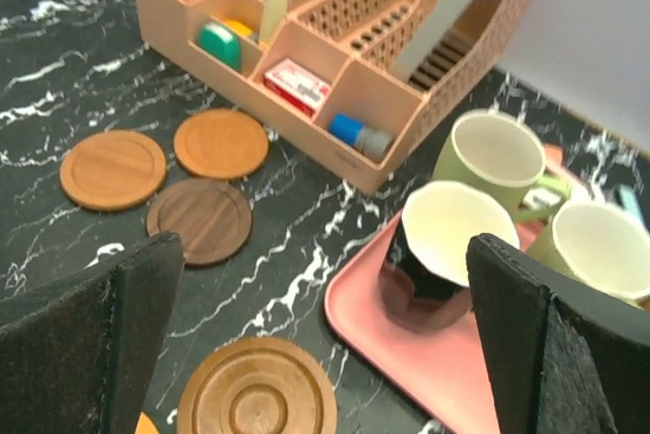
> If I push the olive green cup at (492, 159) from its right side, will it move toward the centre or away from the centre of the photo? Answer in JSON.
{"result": "toward the centre"}
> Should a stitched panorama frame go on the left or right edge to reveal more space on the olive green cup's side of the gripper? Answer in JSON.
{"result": "right"}
